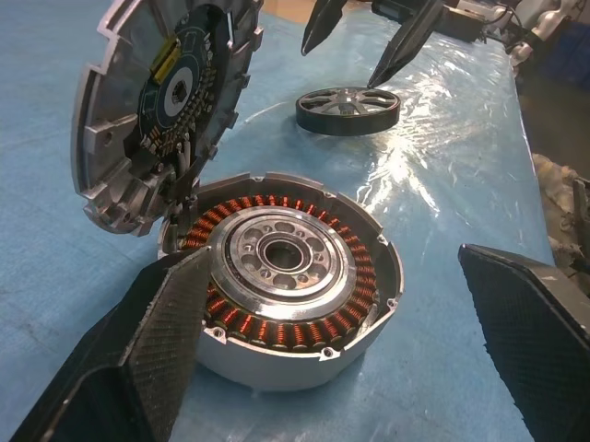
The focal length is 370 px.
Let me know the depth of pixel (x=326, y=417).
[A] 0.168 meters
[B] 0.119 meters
B
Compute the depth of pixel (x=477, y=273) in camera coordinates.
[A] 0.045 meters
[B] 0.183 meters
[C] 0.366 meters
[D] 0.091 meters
D
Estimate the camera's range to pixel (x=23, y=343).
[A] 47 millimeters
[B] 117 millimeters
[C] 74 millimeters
B
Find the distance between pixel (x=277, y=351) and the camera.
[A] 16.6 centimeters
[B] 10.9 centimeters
B
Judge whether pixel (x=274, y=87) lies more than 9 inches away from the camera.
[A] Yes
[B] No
A
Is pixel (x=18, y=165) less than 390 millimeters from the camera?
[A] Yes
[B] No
A
